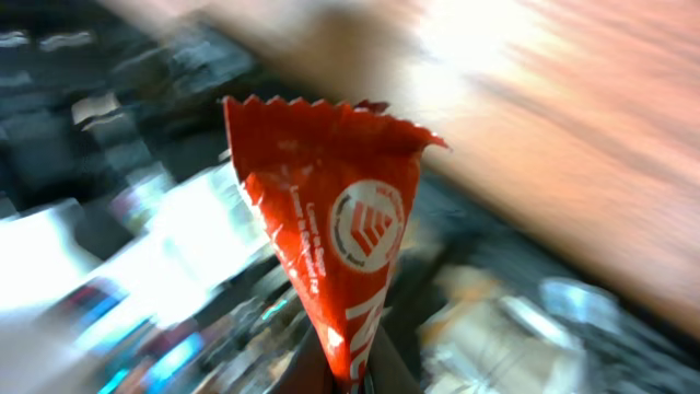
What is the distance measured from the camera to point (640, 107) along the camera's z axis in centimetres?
17.9

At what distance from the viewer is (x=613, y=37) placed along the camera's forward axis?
17.0cm

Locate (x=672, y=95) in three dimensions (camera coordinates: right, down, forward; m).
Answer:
(0.156, -0.048, 0.168)

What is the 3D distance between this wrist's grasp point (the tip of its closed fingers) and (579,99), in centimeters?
18.7

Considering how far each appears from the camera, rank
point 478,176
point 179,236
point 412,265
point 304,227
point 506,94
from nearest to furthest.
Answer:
point 304,227 → point 506,94 → point 478,176 → point 412,265 → point 179,236

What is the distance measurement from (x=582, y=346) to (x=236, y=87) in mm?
383

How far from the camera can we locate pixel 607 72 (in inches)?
7.08

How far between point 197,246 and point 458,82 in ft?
1.043

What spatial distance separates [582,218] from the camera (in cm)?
23.5

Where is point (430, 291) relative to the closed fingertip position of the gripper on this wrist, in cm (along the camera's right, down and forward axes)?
(7.5, 5.1, 22.2)

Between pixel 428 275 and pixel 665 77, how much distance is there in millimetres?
213

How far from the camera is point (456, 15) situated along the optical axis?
21.4 centimetres

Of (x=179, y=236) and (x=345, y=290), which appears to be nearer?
(x=345, y=290)

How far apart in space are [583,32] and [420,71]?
0.103 meters

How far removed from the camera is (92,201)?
0.264 m

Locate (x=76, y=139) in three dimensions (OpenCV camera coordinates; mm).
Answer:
(-185, -39, 240)

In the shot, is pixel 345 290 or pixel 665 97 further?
pixel 665 97

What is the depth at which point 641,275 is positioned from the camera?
9.09 inches

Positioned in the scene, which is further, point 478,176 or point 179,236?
point 179,236

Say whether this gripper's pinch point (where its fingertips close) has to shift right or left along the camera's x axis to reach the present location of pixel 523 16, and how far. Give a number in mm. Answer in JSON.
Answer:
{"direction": "right", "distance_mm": 96}

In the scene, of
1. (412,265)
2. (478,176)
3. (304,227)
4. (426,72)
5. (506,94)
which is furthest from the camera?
(412,265)

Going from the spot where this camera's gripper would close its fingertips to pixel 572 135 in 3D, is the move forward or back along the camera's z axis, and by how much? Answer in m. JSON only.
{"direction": "forward", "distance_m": 0.114}

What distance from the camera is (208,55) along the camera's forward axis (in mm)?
389

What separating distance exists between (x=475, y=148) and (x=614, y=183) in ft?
0.287

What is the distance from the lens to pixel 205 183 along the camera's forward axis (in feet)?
1.142

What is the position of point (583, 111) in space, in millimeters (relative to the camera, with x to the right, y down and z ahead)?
(133, -48, 197)
